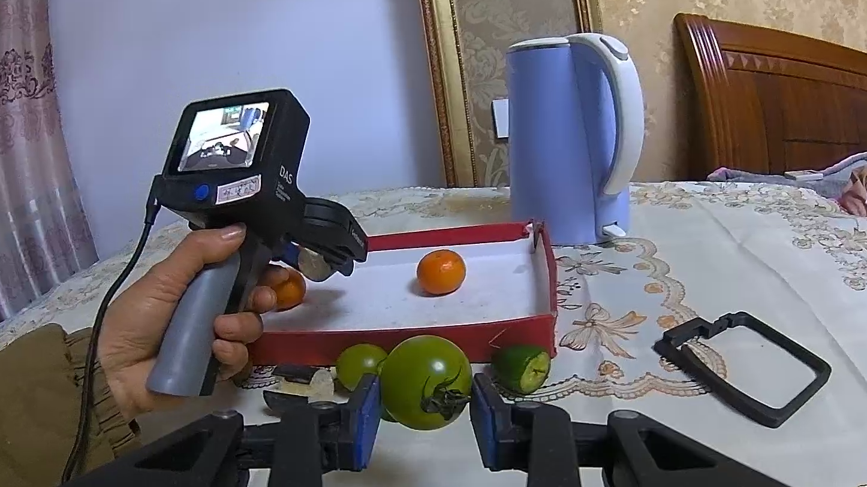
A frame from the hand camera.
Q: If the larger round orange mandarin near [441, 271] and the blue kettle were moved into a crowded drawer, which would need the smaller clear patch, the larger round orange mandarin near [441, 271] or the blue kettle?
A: the larger round orange mandarin
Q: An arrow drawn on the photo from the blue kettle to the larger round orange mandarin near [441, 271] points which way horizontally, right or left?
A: left
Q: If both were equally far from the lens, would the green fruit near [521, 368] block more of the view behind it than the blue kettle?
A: no
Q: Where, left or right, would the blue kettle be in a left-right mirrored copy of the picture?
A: left
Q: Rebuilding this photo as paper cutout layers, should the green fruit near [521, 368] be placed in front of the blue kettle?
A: yes
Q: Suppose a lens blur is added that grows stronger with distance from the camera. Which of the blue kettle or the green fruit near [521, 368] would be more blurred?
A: the blue kettle
